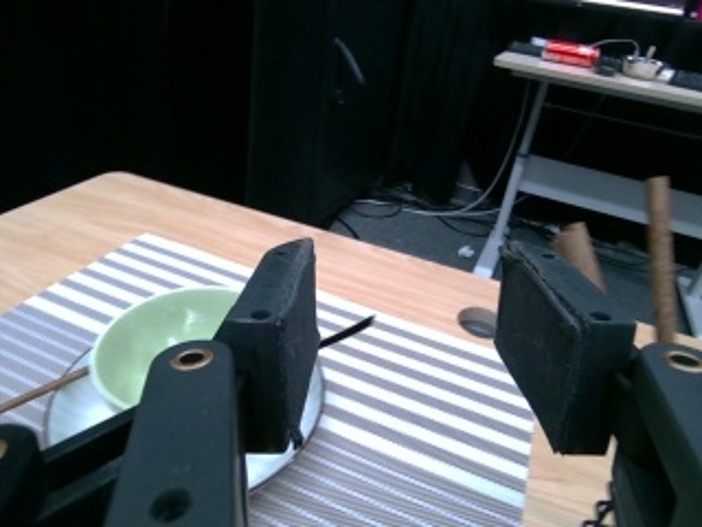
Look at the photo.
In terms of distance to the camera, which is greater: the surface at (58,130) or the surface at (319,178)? surface at (319,178)
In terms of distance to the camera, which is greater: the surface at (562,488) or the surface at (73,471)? surface at (562,488)
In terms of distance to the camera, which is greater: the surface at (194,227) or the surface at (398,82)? surface at (398,82)
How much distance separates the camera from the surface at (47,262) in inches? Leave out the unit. 19.4
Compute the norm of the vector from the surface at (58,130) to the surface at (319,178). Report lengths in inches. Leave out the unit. 30.4
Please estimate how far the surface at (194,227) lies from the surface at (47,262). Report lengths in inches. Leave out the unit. 6.0
